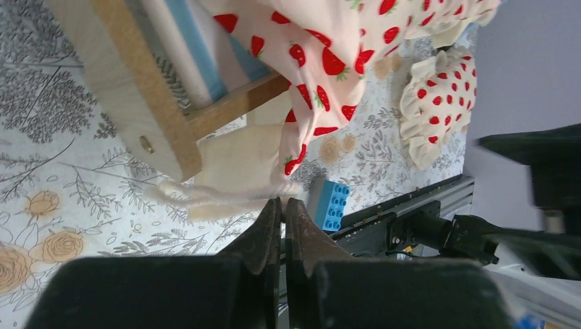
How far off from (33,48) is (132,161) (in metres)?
0.106

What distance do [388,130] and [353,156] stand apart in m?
0.097

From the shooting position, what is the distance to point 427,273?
0.032 metres

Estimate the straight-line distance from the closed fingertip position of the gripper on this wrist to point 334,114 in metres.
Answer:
0.071

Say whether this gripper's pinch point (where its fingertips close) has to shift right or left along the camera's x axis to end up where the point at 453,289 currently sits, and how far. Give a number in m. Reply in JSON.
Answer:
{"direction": "right", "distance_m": 0.019}

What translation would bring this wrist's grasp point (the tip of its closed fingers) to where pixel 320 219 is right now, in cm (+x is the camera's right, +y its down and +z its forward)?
(4.0, 5.0, 24.2)

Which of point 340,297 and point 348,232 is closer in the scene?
point 340,297

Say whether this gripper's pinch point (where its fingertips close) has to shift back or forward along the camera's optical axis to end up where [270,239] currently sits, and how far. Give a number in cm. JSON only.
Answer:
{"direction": "back", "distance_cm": 6.1}

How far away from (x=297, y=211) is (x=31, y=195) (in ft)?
0.747

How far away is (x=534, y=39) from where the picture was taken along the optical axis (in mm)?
650

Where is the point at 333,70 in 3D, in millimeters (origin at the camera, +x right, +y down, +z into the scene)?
(25, -58, 175)

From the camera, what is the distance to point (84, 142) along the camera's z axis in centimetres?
23.8

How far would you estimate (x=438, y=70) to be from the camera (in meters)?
0.524

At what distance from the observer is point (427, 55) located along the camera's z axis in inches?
21.85

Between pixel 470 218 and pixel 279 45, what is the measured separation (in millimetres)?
501

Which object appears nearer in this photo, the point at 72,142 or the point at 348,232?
the point at 72,142

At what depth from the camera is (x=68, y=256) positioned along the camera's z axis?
24.3cm

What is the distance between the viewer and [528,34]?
655 mm

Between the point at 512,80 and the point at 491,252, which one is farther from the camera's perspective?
the point at 512,80

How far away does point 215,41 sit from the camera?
0.641 ft

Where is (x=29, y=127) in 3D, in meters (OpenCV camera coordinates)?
(-0.195, -0.030, 0.216)

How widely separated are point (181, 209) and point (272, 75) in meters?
0.172

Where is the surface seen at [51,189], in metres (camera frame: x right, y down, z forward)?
(-0.190, 0.017, 0.229)

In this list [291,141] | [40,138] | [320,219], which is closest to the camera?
[291,141]

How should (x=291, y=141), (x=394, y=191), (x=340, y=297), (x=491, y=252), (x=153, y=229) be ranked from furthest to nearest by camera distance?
(x=394, y=191) → (x=491, y=252) → (x=153, y=229) → (x=291, y=141) → (x=340, y=297)

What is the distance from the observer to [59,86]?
223 millimetres

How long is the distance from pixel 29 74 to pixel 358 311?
0.921ft
